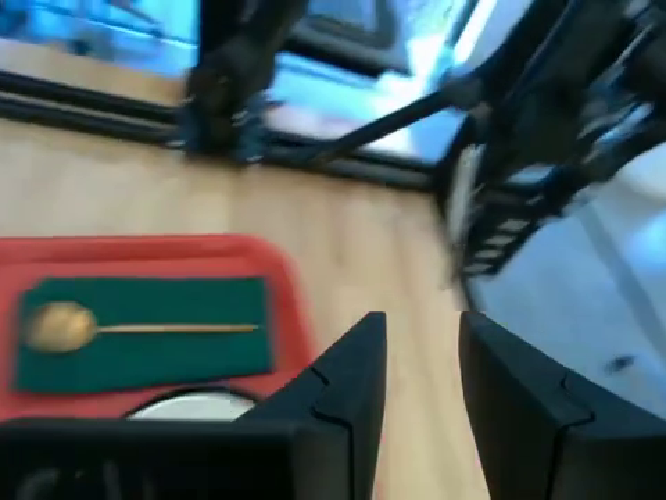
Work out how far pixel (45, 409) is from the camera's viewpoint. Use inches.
around 15.9 inches
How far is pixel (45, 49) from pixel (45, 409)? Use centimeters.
around 56.4 centimeters
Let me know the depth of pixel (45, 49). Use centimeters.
around 70.7 centimeters
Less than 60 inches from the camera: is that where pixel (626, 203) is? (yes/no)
no
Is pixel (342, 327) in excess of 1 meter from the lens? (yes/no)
no
